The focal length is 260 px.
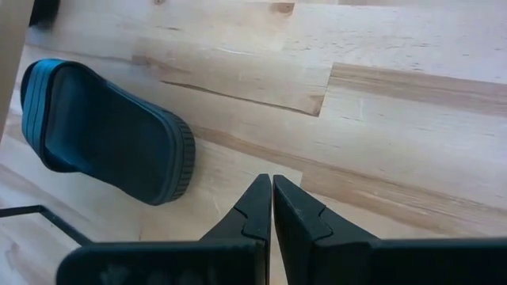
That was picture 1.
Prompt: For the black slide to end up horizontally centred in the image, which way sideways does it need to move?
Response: right

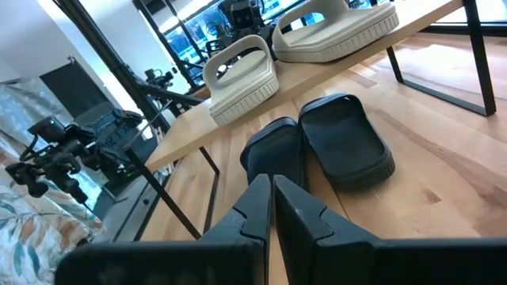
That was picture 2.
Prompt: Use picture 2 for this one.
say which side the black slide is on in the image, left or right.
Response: right

